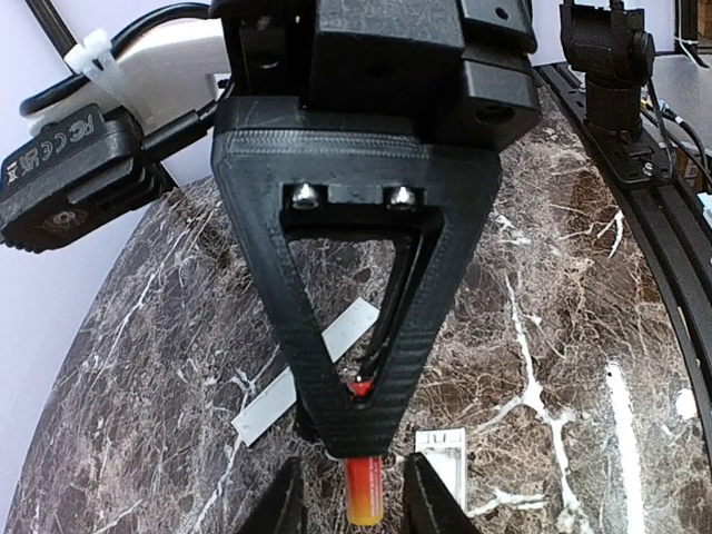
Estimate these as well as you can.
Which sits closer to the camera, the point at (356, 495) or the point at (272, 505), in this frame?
point at (272, 505)
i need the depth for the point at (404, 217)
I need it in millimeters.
88
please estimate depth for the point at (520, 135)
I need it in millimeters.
73
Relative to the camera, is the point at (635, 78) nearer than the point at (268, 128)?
No
